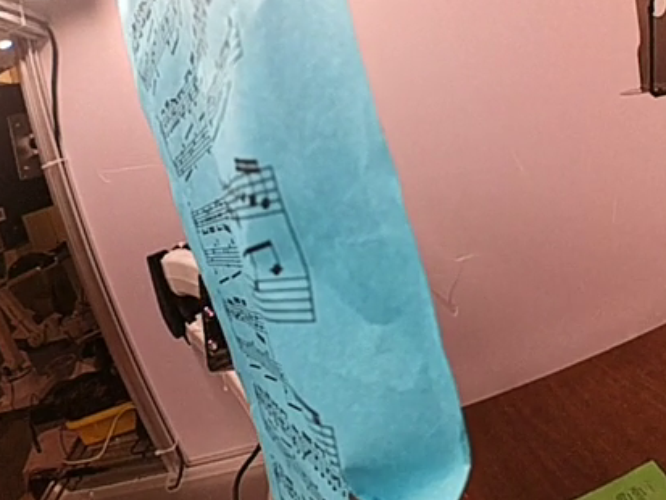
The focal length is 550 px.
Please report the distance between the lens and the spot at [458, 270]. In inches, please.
About 31.6 inches from the camera.

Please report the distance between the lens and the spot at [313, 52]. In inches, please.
About 2.6 inches from the camera.

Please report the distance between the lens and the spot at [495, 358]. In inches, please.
About 32.9 inches from the camera.

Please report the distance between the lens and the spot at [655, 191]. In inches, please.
About 31.7 inches from the camera.

